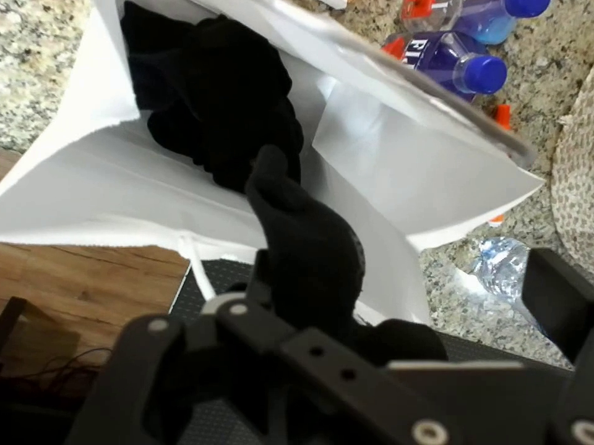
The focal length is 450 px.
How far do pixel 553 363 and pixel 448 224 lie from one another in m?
0.515

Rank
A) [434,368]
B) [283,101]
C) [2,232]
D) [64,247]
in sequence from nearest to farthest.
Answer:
[434,368] → [2,232] → [283,101] → [64,247]

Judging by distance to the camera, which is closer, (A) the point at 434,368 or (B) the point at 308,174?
(A) the point at 434,368

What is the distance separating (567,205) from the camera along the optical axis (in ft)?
1.683

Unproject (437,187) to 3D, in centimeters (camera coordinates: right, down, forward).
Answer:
(7.9, -2.0, 25.0)

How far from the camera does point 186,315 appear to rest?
5.083 feet

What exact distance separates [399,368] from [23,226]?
0.145 metres

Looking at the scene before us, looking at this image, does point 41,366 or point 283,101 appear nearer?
point 283,101

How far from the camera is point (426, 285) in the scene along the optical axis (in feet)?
1.666

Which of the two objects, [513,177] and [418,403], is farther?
[513,177]

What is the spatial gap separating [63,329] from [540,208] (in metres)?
1.436

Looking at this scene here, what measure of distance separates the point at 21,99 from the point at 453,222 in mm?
423

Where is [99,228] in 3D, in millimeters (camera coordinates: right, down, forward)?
(-78, 3, 185)

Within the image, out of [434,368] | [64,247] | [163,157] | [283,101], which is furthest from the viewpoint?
[64,247]

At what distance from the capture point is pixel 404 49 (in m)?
0.450

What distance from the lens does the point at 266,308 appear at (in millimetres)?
124

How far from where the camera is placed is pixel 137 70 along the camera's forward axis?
0.408 meters

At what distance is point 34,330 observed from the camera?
1445 millimetres

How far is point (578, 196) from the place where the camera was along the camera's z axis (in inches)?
20.14

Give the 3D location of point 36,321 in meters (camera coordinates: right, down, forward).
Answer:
(-0.794, 0.303, 1.434)

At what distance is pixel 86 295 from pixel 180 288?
279 mm

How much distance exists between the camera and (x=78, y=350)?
4.938 ft

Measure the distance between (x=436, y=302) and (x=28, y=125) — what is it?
46.9cm
